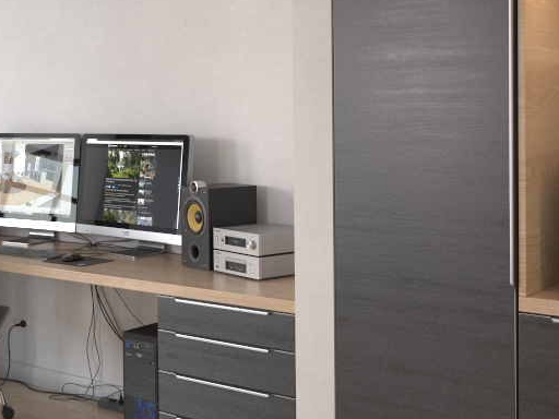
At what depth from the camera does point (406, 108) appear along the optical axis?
9.63ft

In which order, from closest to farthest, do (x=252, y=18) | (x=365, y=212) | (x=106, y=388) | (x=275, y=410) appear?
(x=365, y=212) → (x=275, y=410) → (x=252, y=18) → (x=106, y=388)

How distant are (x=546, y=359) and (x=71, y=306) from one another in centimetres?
266

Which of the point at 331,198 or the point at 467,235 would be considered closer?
the point at 467,235

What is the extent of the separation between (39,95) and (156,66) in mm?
805

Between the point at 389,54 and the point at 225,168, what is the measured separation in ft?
4.38

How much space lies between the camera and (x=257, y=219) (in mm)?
4050

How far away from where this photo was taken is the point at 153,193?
4152 mm

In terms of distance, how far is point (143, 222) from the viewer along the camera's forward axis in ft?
13.7

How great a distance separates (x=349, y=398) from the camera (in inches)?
124

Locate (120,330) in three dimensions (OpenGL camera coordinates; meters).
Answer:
(-0.75, -0.56, -4.57)

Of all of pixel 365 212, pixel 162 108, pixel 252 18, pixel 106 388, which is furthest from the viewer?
pixel 106 388

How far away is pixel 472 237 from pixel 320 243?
52cm

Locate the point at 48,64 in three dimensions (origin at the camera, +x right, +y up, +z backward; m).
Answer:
(-1.15, 0.72, -4.72)

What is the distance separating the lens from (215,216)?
384cm

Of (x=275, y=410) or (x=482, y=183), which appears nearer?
(x=482, y=183)

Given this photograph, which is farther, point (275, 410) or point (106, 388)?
point (106, 388)

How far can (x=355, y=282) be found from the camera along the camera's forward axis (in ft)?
10.2

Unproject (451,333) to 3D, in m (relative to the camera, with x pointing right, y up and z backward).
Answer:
(0.50, -0.36, -2.92)

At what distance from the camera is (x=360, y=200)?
306cm

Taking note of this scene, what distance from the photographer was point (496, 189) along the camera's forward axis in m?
2.80

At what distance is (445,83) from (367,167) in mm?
369

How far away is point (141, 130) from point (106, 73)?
35cm
